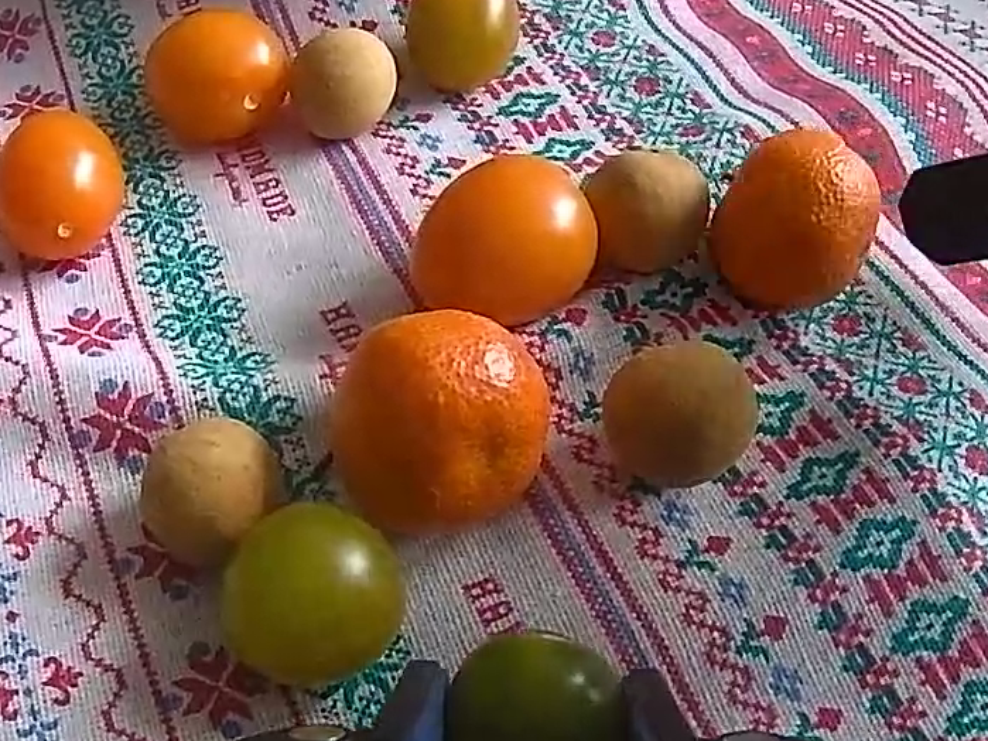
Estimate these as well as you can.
(1) How broad is the yellow-green tomato at [310, 590] (metres)? Tell me briefly.
Solution: Looks like 0.028 m.
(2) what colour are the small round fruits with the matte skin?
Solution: tan / light brown
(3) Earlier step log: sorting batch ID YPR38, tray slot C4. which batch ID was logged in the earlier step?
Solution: YPR38
(4) Measure the straight-line distance from the yellow-green tomato at [310, 590] to the dark green tomato at [539, 716]. Measure in metres. Tell me briefly.
Solution: Roughly 0.040 m in a straight line.
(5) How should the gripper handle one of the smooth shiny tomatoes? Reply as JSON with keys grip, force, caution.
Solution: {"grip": "pinch around the widest part", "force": "low", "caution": "skin is smooth and can split or slip, so close slowly"}
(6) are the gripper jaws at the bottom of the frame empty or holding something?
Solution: holding something
